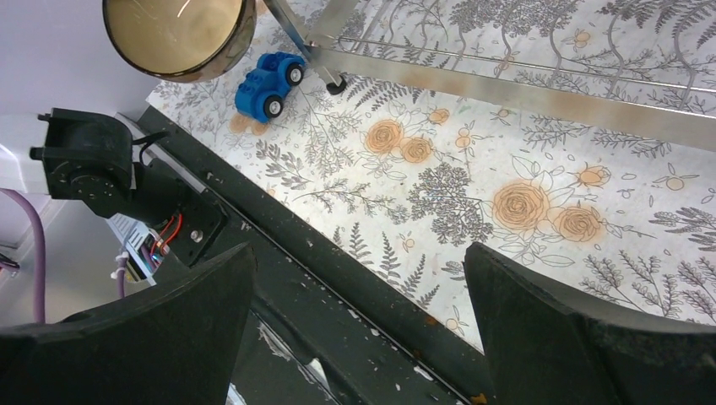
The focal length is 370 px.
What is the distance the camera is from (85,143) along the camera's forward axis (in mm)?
343

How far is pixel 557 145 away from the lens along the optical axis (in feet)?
0.938

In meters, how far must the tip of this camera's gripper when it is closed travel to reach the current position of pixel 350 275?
0.183

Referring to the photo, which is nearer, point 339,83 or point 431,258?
point 431,258

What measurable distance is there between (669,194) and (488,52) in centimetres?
19.5

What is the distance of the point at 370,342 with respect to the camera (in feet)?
0.948

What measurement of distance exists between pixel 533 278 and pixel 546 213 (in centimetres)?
19.1

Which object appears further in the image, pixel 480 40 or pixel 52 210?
pixel 52 210

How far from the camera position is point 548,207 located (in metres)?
0.271

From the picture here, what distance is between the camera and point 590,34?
1.017 ft

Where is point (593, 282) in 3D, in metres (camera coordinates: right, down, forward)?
(0.155, 0.050, 0.241)

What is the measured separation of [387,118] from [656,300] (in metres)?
0.261

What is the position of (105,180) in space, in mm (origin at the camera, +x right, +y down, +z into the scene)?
(-249, -26, 352)

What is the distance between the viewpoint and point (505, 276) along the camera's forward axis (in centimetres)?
10.8

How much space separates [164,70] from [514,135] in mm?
301

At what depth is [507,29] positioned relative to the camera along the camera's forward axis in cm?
34.9

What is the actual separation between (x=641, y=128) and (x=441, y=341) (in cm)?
19.3

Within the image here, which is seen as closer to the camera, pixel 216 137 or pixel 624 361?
pixel 624 361

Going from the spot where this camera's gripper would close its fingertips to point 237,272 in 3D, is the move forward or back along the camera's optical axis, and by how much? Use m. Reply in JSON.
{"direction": "back", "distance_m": 0.021}

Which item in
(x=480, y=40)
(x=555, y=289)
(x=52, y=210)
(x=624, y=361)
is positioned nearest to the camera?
(x=624, y=361)

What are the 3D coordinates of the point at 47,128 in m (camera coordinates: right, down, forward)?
(-0.295, -0.073, 0.339)

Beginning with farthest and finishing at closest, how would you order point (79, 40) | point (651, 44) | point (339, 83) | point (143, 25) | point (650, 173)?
point (79, 40), point (339, 83), point (143, 25), point (651, 44), point (650, 173)

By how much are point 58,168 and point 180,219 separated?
131 millimetres

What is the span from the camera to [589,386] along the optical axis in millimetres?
68

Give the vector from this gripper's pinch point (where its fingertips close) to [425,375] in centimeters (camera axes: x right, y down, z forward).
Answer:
(4.7, 10.3, 11.3)

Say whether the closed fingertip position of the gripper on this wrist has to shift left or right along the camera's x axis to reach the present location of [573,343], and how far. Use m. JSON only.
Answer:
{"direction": "right", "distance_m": 0.044}

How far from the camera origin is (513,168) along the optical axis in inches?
11.57
